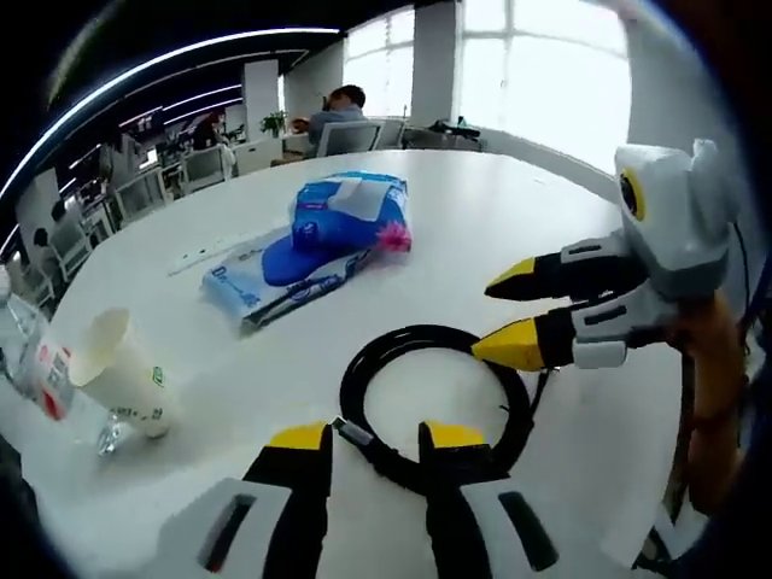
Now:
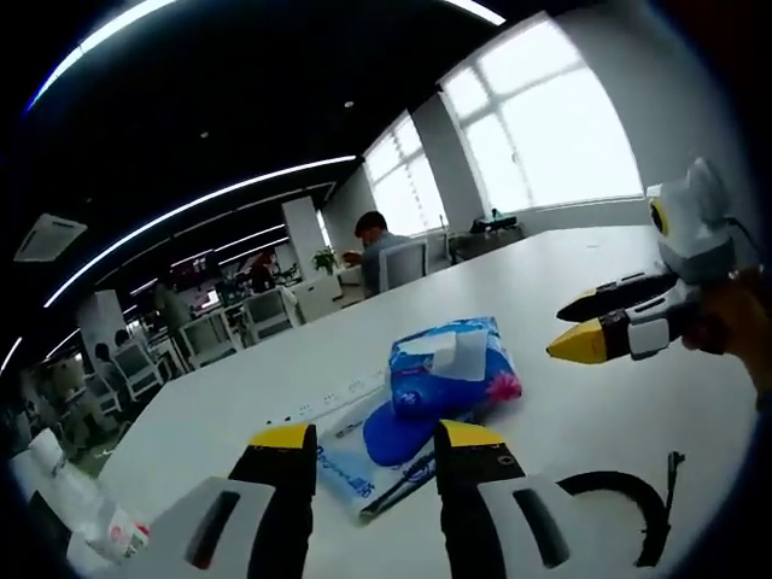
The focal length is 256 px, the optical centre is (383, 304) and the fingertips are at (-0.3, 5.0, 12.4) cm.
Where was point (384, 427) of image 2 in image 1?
[281, 253]
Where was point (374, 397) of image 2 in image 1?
[280, 230]
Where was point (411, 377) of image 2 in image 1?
[314, 210]
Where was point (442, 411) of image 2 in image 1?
[335, 248]
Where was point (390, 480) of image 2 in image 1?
[274, 295]
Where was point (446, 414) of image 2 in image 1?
[338, 249]
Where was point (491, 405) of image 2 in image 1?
[377, 252]
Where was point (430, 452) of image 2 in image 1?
[314, 278]
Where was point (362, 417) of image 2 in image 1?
[265, 245]
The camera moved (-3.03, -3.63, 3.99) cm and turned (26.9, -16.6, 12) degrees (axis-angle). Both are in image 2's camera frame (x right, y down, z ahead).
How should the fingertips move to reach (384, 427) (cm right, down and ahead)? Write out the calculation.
In image 1: (281, 253)
Lens distortion: too large to triangulate
Depth ≈ 24.8 cm
Right of the camera ≈ 0.1 cm
Down from the camera ≈ 12.9 cm
From the fingertips = (right, down, depth) − fingertips = (0.1, 12.9, 24.8) − (-0.3, 5.0, 12.4) = (0.4, 7.9, 12.4) cm
Would closing now pinch that exact spot? no
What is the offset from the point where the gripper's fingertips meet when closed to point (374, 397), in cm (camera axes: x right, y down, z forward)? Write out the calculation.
In image 1: (280, 230)
Lens distortion: too large to triangulate
Depth ≈ 30.5 cm
Right of the camera ≈ -1.1 cm
Down from the camera ≈ 11.6 cm
From the fingertips = (right, down, depth) − fingertips = (-1.1, 11.6, 30.5) − (-0.3, 5.0, 12.4) = (-0.8, 6.6, 18.1) cm
Would closing now pinch that exact spot? no
